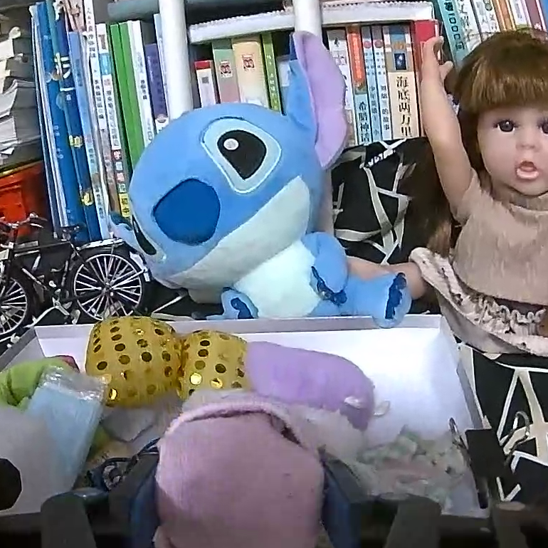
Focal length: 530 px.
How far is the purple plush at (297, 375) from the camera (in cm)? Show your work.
Real size ≈ 6.8 cm
Endpoints: (246, 358), (373, 400)
Size in the image = sqrt((373 - 246)^2 + (400 - 358)^2) = 134 px
Depth = focal length * real size / size in the image = 530 * 6.8 / 134 = 26.9 cm
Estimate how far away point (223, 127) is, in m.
0.320
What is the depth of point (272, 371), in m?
0.259
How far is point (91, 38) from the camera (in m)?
0.389
